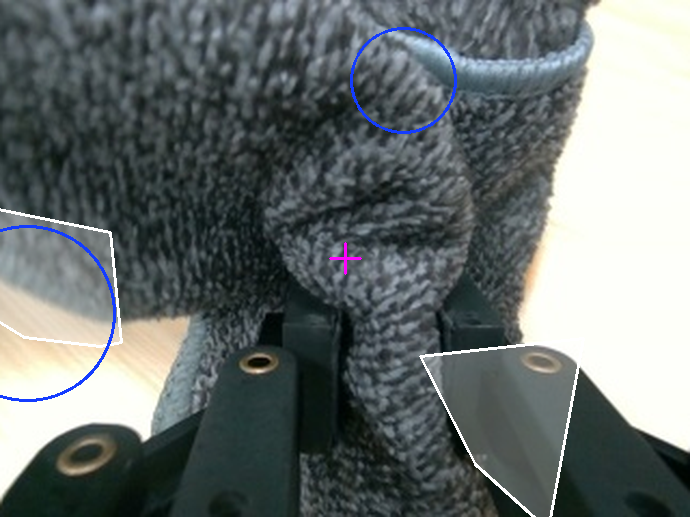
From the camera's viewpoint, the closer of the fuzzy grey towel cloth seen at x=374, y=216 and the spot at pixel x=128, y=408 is the fuzzy grey towel cloth seen at x=374, y=216.
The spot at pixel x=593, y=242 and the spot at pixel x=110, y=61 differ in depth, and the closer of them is the spot at pixel x=110, y=61.
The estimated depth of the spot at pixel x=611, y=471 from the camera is 5 centimetres.
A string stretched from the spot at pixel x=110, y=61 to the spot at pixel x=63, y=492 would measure 5 centimetres.
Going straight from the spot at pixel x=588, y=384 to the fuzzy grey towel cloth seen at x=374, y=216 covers 4 centimetres.
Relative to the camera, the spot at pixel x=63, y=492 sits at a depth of 5 centimetres.
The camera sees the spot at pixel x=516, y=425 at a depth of 6 centimetres.
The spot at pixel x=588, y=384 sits 7 centimetres from the camera.
